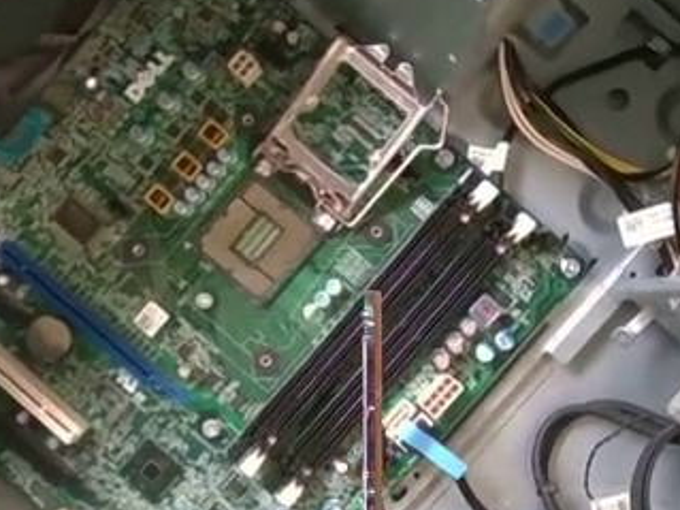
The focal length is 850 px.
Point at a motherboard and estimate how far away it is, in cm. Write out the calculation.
Location: (122, 306)
Endpoints: (29, 498), (403, 69)
Span in pixels = √((403 − 29)² + (498 − 69)²) = 569 px
Physical span ≈ 24.9 cm
Depth = focal length × physical span ÷ span in pixels = 850 × 24.9 ÷ 569 = 37.2 cm
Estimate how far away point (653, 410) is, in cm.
37.8
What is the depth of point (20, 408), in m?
0.377
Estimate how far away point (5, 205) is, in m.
0.378
